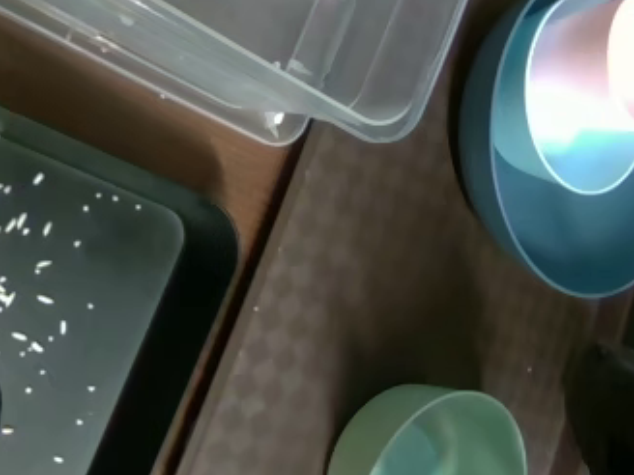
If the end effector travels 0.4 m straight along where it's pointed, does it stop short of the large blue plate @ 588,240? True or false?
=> False.
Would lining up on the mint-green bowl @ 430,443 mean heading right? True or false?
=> True.
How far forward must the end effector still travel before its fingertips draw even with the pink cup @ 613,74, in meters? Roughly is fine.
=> About 0.23 m.
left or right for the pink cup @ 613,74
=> Right.
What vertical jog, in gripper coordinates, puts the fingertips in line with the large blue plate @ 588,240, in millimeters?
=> 161 mm down.
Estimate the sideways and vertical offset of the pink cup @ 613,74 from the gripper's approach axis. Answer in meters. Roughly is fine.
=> 0.17 m to the right; 0.03 m down.
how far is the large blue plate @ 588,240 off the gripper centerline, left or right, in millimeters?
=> 206 mm to the right.
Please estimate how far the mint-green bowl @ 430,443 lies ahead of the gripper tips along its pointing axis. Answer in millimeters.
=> About 189 mm.
